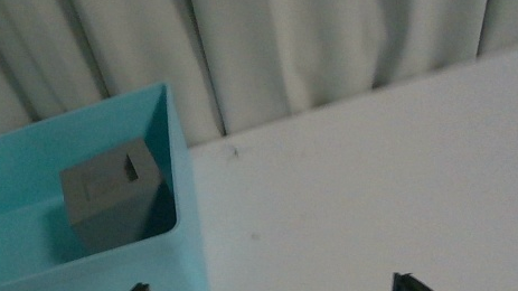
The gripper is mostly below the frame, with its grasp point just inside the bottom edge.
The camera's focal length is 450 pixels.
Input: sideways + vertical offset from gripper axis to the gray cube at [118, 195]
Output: Left: 3.7 inches / down: 5.1 inches.
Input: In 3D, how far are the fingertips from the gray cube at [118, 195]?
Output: 12.0 inches.
